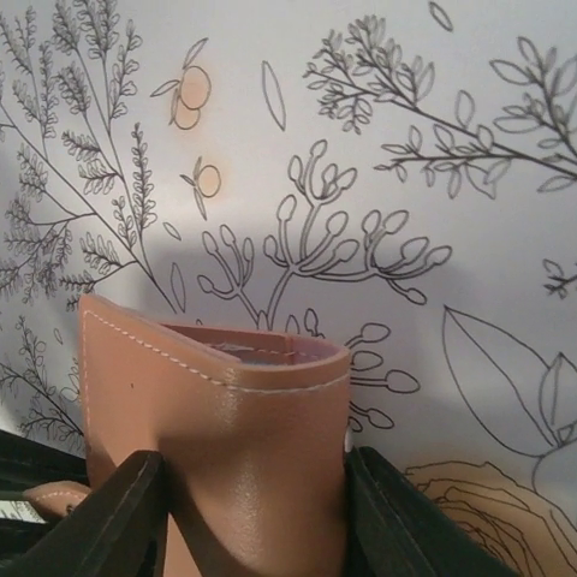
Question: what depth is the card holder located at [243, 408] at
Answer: 0.073 metres

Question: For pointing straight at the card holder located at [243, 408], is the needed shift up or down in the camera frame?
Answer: up

